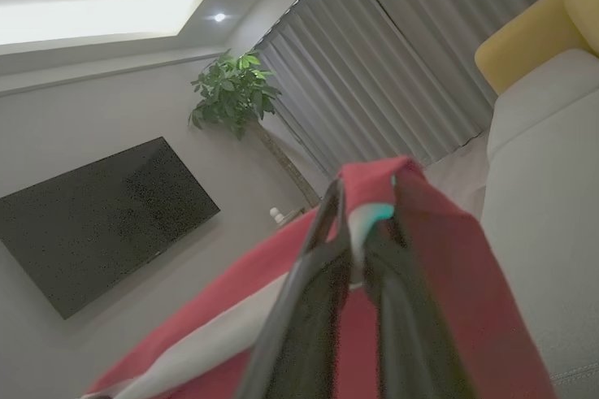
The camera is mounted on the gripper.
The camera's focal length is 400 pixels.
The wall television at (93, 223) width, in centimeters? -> About 72.2 centimeters, judging by the image.
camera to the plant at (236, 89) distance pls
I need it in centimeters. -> Depth: 340.0 centimeters.
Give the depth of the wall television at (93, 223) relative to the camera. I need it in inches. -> About 92.1 inches from the camera.
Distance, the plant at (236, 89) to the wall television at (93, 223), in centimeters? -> That's roughly 153.1 centimeters.
